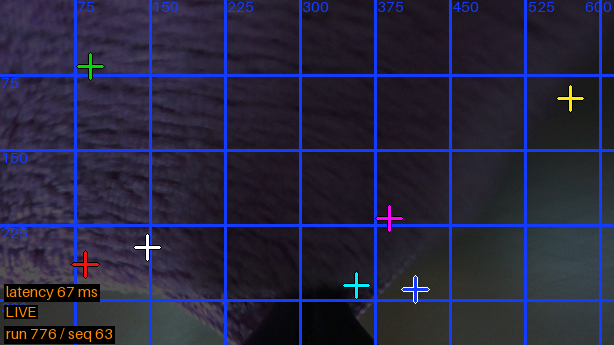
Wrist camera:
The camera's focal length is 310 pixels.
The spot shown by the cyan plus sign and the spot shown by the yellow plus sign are 0.07m apart.
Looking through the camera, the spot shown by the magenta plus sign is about 0.09m away.
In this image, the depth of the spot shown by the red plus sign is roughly 0.10m.
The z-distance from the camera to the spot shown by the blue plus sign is 0.10m.
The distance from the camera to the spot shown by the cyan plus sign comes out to 0.09m.
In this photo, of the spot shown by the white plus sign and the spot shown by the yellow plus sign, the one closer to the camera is the spot shown by the yellow plus sign.
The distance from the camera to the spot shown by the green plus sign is 0.09m.
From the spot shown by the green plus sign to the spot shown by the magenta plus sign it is 0.09m.
